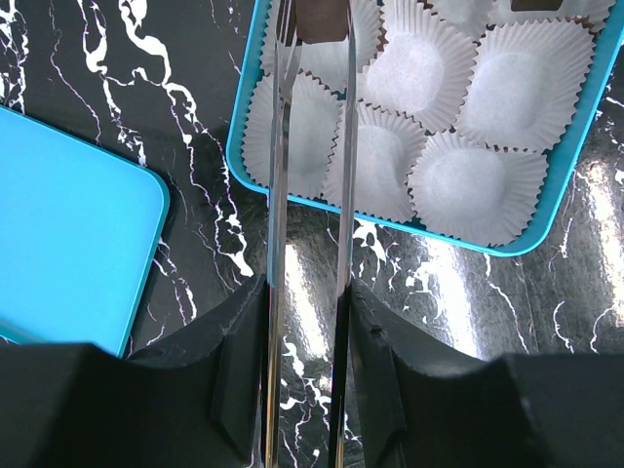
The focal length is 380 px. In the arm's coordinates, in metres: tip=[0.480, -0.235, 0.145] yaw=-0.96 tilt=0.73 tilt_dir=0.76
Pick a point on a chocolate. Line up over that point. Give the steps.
Chocolate: pixel (322, 19)
Spot straight below the gripper: (335, 239)
Error right in the image ≈ 0.002 m
Error up in the image ≈ 0.105 m
Image right, in the arm's axes = (cos(yaw), sin(yaw)) = (cos(-0.96), sin(-0.96)) = (0.574, -0.819)
Image up, in the arm's axes = (-sin(yaw), cos(yaw)) = (0.819, 0.574)
Move = error right × image right + error up × image up = 0.002 × (0.574, -0.819) + 0.105 × (0.819, 0.574) = (0.087, 0.059) m
New position = tip + move = (0.480, -0.235) + (0.087, 0.059) = (0.567, -0.176) m
Distance to move = √(0.087² + 0.059²) = 0.105 m
Lined up to begin with (within 0.02 m)? 0.105 ≥ 0.02, so no
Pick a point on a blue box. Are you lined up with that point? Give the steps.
Blue box: pixel (562, 158)
Spot straight below the gripper: (335, 239)
Error right in the image ≈ 0.126 m
Error up in the image ≈ 0.056 m
Image right, in the arm's axes = (cos(yaw), sin(yaw)) = (cos(-0.96), sin(-0.96)) = (0.574, -0.819)
Image up, in the arm's axes = (-sin(yaw), cos(yaw)) = (0.819, 0.574)
Move = error right × image right + error up × image up = 0.126 × (0.574, -0.819) + 0.056 × (0.819, 0.574) = (0.118, -0.071) m
New position = tip + move = (0.480, -0.235) + (0.118, -0.071) = (0.598, -0.306) m
Distance to move = √(0.118² + (-0.071)²) = 0.138 m
Lined up (within 0.02 m)? 0.138 ≥ 0.02, so no
